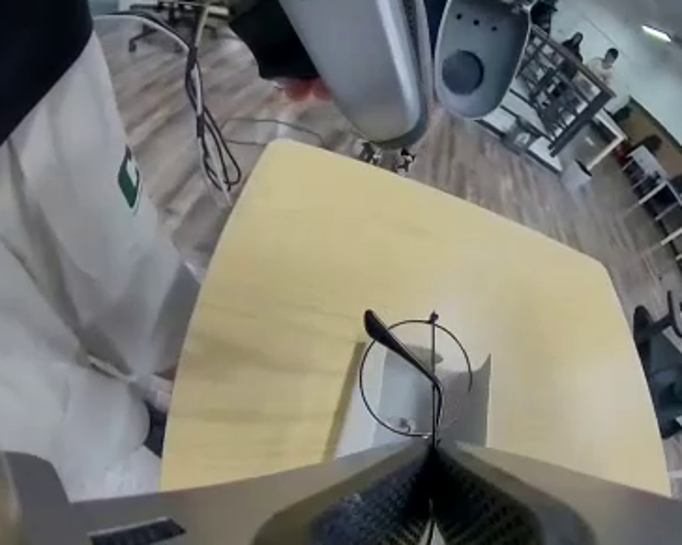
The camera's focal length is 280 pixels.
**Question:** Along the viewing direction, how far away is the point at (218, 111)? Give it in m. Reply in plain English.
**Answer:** The range from the camera to the point at (218, 111) is 1.607m.

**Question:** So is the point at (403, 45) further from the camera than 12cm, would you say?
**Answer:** No

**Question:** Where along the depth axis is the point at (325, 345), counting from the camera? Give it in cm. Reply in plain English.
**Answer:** The range from the camera to the point at (325, 345) is 22.5cm.

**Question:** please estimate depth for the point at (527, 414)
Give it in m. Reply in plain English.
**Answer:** Relative to the camera, the point at (527, 414) sits at a depth of 0.217m.

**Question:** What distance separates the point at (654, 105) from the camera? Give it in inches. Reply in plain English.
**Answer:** Seen from the camera, the point at (654, 105) lies at a depth of 111.6in.

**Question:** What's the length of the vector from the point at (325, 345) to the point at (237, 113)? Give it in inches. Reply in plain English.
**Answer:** The straight-line distance between the point at (325, 345) and the point at (237, 113) is 71.6in.

